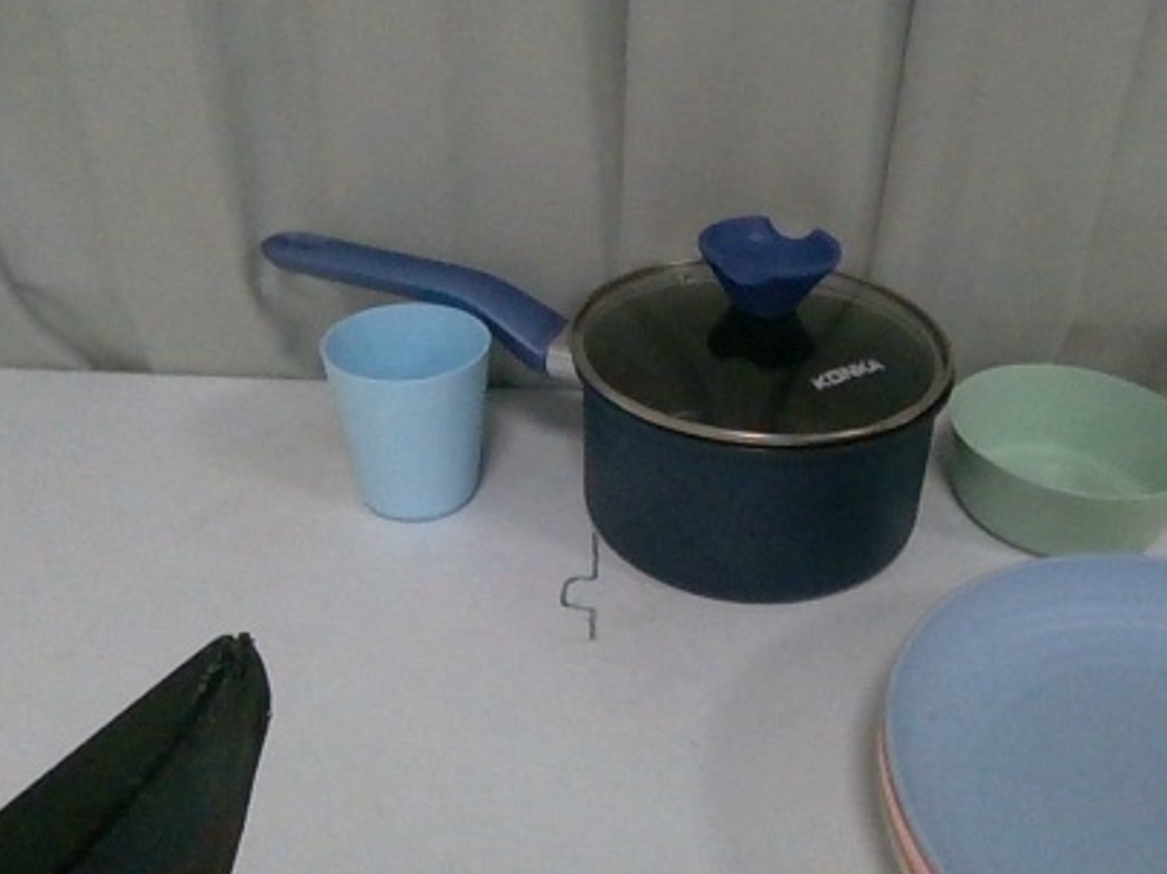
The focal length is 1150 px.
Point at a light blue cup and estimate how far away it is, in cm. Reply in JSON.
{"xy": [392, 357], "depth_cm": 55.6}
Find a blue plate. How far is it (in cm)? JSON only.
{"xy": [1044, 697], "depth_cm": 44.0}
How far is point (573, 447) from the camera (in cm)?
60.7
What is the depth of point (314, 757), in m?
0.42
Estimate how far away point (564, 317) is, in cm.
60.5
